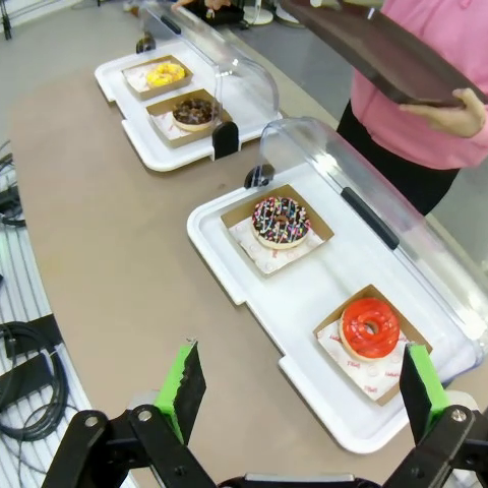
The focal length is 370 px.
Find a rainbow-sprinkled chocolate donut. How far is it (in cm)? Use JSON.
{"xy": [281, 223], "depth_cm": 58.7}
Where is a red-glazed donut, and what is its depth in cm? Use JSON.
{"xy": [369, 327], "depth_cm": 52.7}
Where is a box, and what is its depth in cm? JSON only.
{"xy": [369, 292], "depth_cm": 55.7}
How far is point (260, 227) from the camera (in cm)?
57.9
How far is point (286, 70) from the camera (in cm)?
254.3
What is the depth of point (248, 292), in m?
0.544
